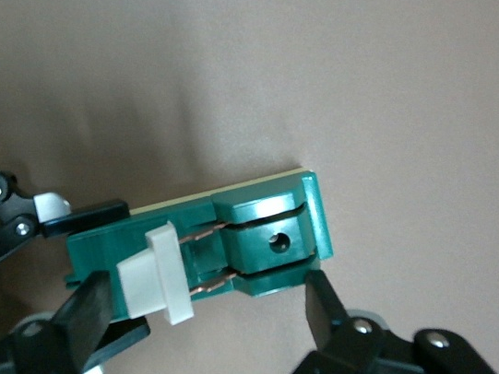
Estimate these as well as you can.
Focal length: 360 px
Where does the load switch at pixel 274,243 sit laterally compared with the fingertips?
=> 30 mm right
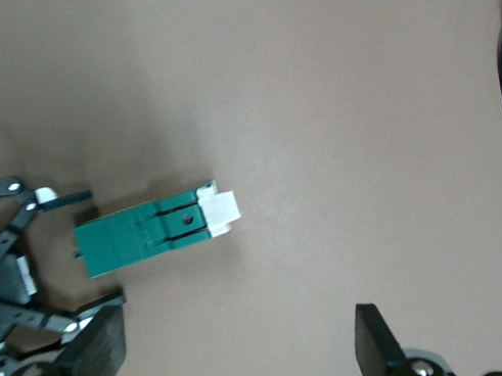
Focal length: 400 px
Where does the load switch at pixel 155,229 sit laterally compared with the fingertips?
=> 76 mm left
